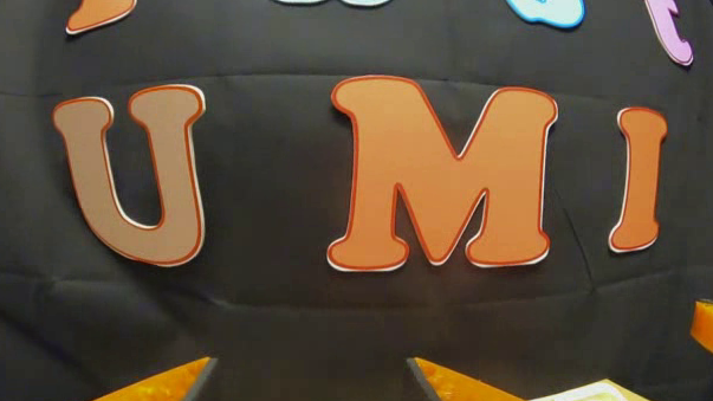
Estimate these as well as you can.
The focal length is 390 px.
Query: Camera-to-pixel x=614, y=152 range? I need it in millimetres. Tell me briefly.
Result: Estimated at 567 mm.
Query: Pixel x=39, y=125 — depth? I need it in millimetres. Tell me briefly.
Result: That's 508 mm.
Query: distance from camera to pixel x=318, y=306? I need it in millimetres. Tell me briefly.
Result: Its depth is about 602 mm.
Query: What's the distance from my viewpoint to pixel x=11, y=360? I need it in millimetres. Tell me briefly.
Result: Its depth is about 490 mm.
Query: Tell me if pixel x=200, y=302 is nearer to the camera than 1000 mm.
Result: Yes.
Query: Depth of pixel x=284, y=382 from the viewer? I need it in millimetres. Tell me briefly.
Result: I'd say 638 mm.
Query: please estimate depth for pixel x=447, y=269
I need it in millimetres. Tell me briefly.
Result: 570 mm.
